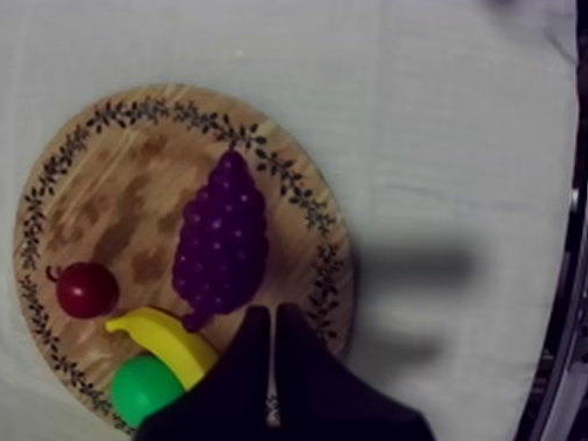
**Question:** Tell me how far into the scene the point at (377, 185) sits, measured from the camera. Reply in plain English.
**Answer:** Depth: 34.2 centimetres.

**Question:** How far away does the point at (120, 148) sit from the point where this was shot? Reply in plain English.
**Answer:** Roughly 36.5 centimetres from the viewpoint.

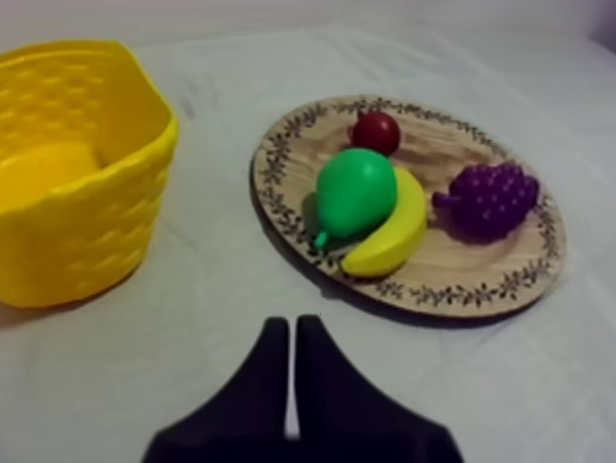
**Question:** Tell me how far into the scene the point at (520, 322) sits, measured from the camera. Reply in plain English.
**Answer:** Depth: 36.5 centimetres.

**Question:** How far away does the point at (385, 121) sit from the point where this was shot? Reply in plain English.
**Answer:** Roughly 46.4 centimetres from the viewpoint.

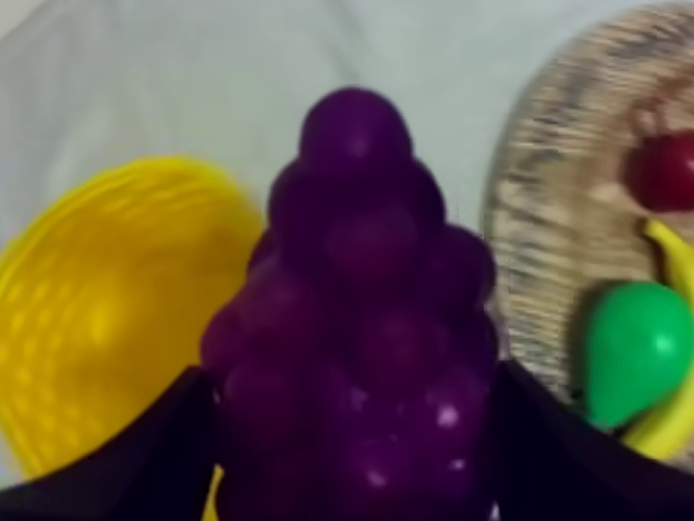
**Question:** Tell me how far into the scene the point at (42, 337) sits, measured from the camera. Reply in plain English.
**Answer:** Depth: 33.8 centimetres.

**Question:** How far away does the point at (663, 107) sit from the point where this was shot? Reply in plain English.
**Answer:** Roughly 34.0 centimetres from the viewpoint.

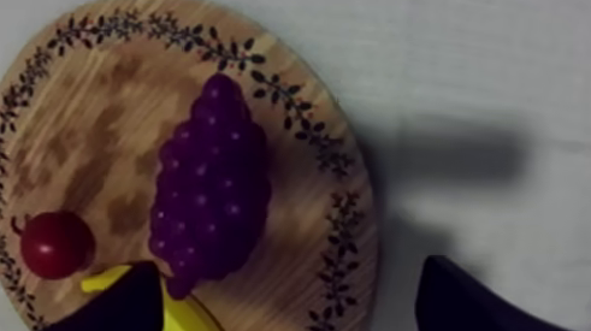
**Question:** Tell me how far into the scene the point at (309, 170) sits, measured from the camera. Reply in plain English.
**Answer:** Depth: 27.8 centimetres.

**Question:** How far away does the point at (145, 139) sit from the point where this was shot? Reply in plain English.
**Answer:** Roughly 30.2 centimetres from the viewpoint.

